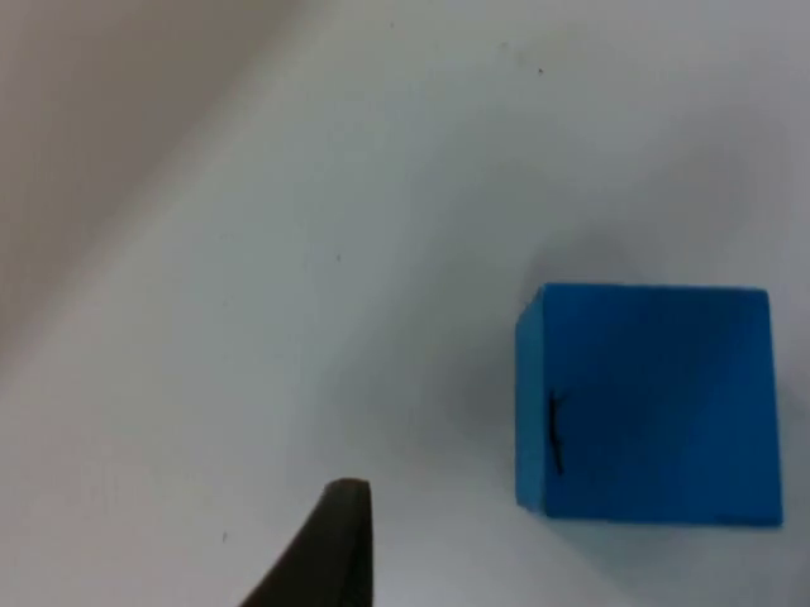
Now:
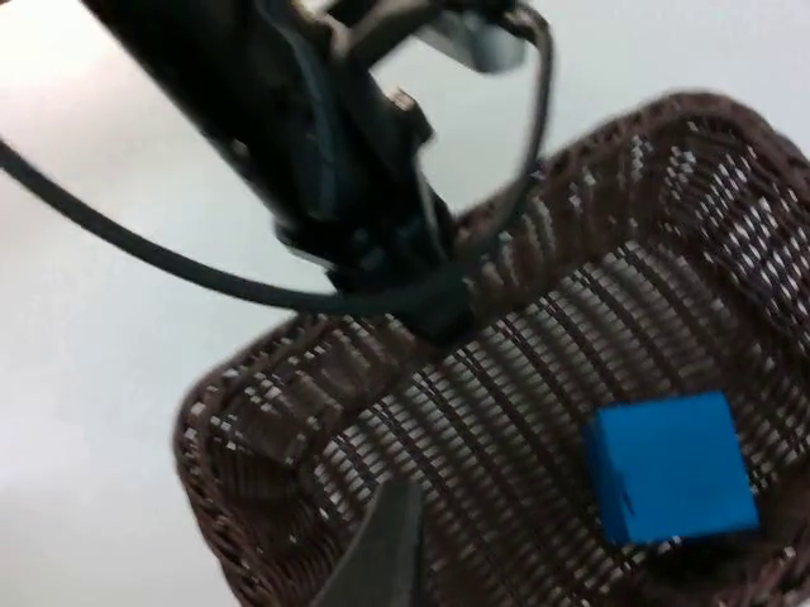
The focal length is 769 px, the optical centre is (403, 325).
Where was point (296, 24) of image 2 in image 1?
out of view
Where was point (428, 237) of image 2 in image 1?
out of view
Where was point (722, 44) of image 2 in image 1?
out of view
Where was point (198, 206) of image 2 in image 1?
out of view
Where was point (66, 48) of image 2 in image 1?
out of view
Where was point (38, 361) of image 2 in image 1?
out of view
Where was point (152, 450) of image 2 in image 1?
out of view
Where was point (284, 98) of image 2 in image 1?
out of view
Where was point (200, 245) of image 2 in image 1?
out of view
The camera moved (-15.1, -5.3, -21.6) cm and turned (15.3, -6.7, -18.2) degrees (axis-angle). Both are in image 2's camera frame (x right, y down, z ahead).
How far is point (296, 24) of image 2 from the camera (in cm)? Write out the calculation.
Match in image 1: out of view, so can't triangulate
Depth ≈ 23.1 cm
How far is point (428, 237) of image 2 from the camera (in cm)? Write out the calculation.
Match in image 1: out of view, so can't triangulate
Depth ≈ 29.8 cm
